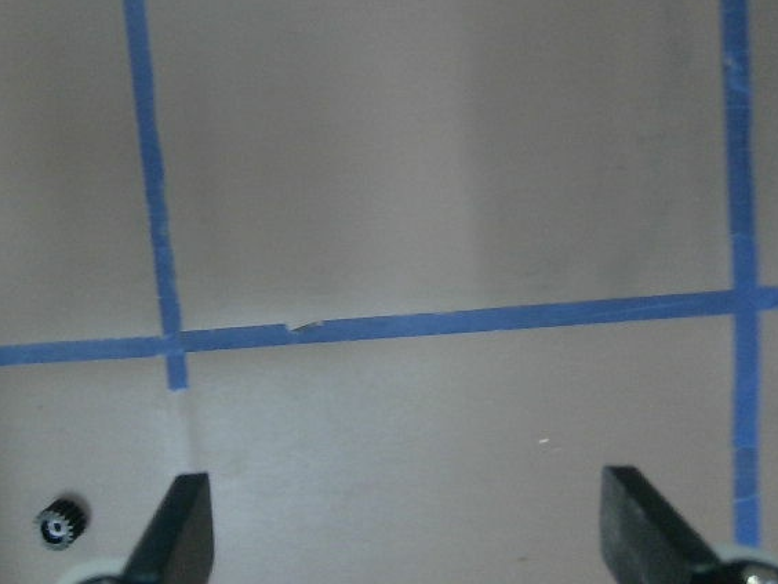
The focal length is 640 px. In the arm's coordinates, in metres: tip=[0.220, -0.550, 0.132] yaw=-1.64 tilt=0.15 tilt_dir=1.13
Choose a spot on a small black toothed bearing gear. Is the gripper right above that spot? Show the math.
Small black toothed bearing gear: pixel (62, 522)
Where the gripper would land: (424, 360)
Offset right in the picture ≈ -0.187 m
Offset up in the picture ≈ -0.088 m
Picture right, in the arm's axes = (cos(yaw), sin(yaw)) = (cos(-1.64), sin(-1.64)) = (-0.069, -0.998)
Picture up, in the arm's axes = (-sin(yaw), cos(yaw)) = (0.998, -0.069)
Move = offset right × picture right + offset up × picture up = -0.187 × (-0.069, -0.998) + (-0.088) × (0.998, -0.069) = (-0.075, 0.193) m
Goal = tip + move = (0.220, -0.550) + (-0.075, 0.193) = (0.145, -0.357) m
Distance to move = √((-0.075)² + 0.193²) = 0.207 m
Lined up (within 0.02 m)? 0.207 ≥ 0.02, so no
